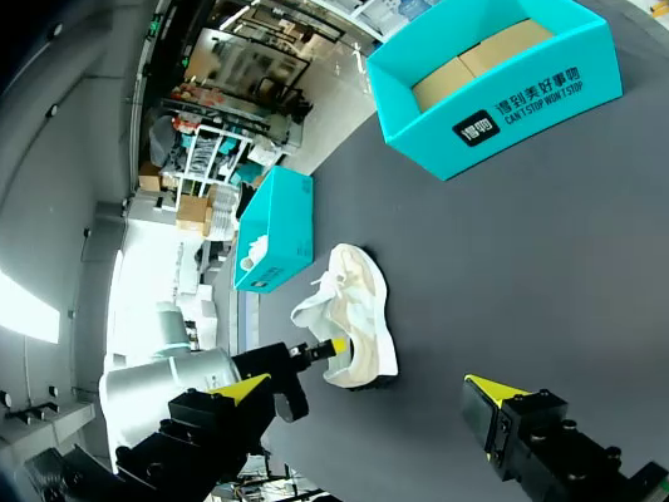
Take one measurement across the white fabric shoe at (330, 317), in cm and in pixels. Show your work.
True span: about 15.7 cm
Opposite edges: (294, 323), (383, 310)
Span in the image = sqrt((383 - 294)^2 + (323 - 310)^2) = 90 px
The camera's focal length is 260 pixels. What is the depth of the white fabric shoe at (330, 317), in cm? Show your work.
Distance = focal length * true span / span in the image = 260 * 15.7 / 90 = 45.4 cm
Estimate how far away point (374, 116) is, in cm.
59.3
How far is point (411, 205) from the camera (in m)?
0.47
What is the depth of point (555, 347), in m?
0.26
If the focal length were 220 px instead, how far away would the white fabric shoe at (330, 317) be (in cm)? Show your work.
Distance = focal length * true span / span in the image = 220 * 15.7 / 90 = 38.4 cm
